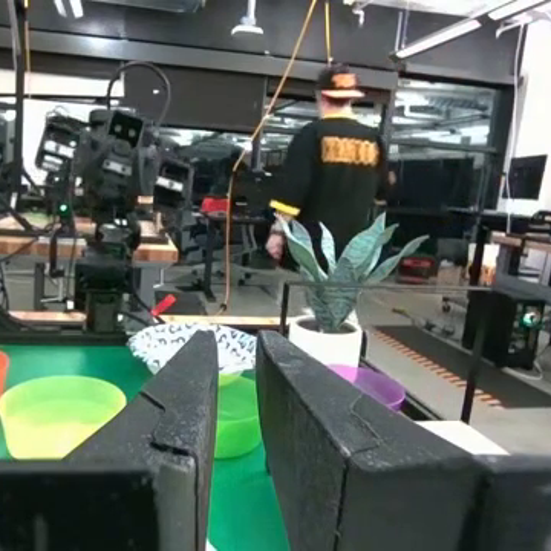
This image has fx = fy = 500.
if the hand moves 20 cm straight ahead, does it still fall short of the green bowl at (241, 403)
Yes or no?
yes
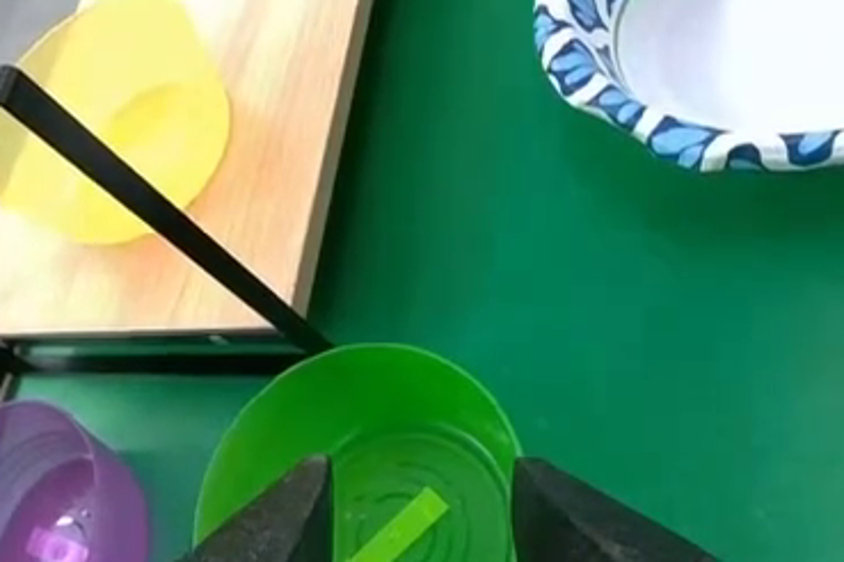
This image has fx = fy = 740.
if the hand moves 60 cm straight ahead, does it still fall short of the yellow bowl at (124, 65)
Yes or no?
no
